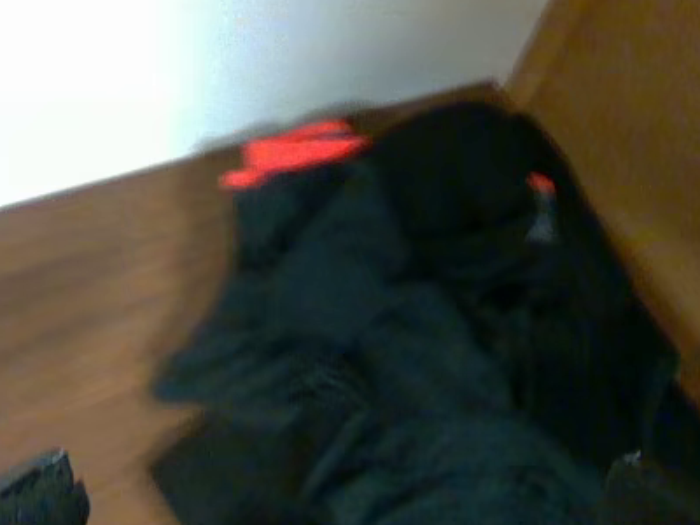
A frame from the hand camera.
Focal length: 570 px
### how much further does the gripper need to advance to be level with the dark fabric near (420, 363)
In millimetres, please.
171 millimetres

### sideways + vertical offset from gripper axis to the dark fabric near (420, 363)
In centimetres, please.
4.0 centimetres to the right, 8.8 centimetres down

